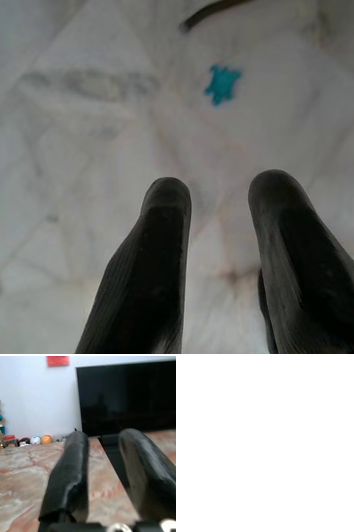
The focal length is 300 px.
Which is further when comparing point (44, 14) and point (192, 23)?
point (44, 14)

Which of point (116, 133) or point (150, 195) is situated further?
point (116, 133)

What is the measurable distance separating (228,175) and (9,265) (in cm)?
62.5

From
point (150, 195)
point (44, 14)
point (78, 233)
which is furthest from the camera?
point (44, 14)

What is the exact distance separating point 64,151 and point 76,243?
0.239 meters

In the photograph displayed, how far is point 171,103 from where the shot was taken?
713 millimetres

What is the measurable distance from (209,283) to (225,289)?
0.119 feet

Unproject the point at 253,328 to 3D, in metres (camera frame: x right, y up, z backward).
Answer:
(0.161, -0.321, -0.630)

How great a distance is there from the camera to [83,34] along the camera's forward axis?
843mm

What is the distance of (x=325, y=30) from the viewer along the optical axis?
69.1 centimetres

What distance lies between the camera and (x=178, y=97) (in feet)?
2.325

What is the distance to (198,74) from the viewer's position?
0.701 m

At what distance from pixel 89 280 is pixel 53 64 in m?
0.587

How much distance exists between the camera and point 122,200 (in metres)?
0.732

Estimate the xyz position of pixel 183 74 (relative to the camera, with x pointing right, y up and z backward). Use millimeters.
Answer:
(15, 242, -712)

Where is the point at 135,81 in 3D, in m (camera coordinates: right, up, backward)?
(-0.102, 0.234, -0.751)

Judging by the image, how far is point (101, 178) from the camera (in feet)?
2.483

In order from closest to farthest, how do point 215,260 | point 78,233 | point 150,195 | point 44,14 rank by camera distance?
point 150,195, point 215,260, point 78,233, point 44,14

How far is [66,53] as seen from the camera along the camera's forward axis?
85.1cm

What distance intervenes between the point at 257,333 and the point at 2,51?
39.37 inches

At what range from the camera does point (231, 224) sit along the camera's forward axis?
659mm

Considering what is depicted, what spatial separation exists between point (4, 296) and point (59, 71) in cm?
61.8

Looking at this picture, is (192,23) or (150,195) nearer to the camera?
(150,195)
